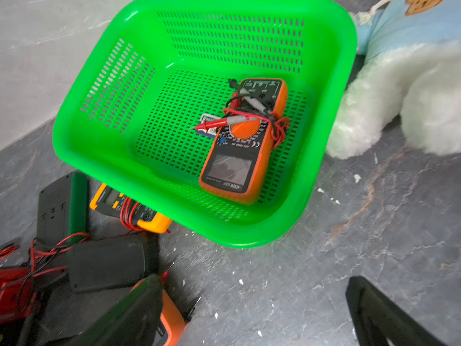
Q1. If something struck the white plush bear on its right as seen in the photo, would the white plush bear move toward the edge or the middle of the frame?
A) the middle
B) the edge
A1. A

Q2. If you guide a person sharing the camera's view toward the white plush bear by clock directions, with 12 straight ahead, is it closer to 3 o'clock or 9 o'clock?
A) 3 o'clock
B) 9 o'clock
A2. A

